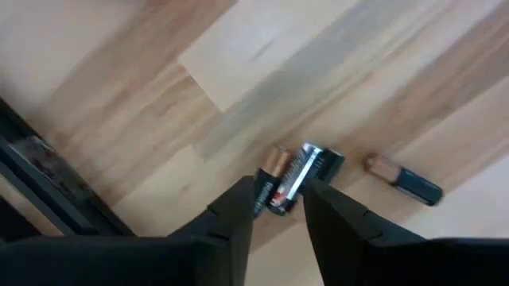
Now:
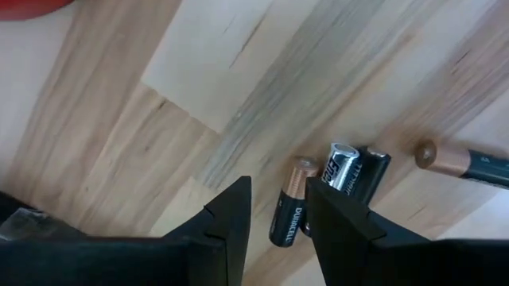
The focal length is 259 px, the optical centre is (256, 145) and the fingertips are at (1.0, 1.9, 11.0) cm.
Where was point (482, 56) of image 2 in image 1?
[415, 99]
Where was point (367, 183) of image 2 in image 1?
[326, 173]
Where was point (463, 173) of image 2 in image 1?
[393, 183]
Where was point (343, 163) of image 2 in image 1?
[312, 153]
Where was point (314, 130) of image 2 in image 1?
[293, 127]
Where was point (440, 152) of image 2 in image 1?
[379, 162]
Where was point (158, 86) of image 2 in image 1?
[189, 66]
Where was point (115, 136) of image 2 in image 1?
[140, 95]
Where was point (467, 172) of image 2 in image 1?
[395, 181]
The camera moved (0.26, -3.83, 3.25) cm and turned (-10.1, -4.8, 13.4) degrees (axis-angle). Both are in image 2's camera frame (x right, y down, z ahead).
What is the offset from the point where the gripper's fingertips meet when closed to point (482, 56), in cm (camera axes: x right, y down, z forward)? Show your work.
Match in image 1: (415, 99)
Lens distortion: small
Corrected for the turn = (415, 99) rotated by (10.1, 4.8, -13.4) degrees = (435, 2)
Shift in y = 2 − 56 = -54 px
Pixels from centre = 2 − 145 = -143 px
Depth = (focal length × move down − pixels from centre × move ahead) ÷ shift = (259 × (-3.83) − (-143) × 3.25) ÷ (-54) = (-991.97 − (-464.75)) ÷ (-54) = -527.22 ÷ (-54) = 9.8 cm
Right of the camera = (x − centre x) × depth ÷ focal length = (482 − 256) × 9.8 ÷ 259 = 8.6 cm
Down from the camera = (y − centre y) × depth ÷ focal length = (56 − 145) × 9.8 ÷ 259 = -3.4 cm
Offset = (right, down, depth) − fingertips = (8.6, -3.4, 9.8) − (1.0, 1.9, 11.0) = (7.6, -5.3, -1.2) cm
Between the fingers? no
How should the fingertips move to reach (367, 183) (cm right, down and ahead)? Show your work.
Match in image 1: (326, 173)
Lens distortion: small
Corrected for the turn = (326, 173) rotated by (10.1, 4.8, -13.4) degrees = (349, 108)
Shift in y = 108 − 183 = -75 px
Pixels from centre = 108 − 145 = -37 px
Depth = (focal length × move down − pixels from centre × move ahead) ÷ shift = (259 × (-3.83) − (-37) × 3.25) ÷ (-75) = (-991.97 − (-120.25)) ÷ (-75) = -871.72 ÷ (-75) = 11.6 cm
Right of the camera = (x − centre x) × depth ÷ focal length = (367 − 256) × 11.6 ÷ 259 = 5.0 cm
Down from the camera = (y − centre y) × depth ÷ focal length = (183 − 145) × 11.6 ÷ 259 = 1.7 cm
Offset = (right, down, depth) − fingertips = (5.0, 1.7, 11.6) − (1.0, 1.9, 11.0) = (4.0, -0.2, 0.6) cm
Between the fingers? maybe
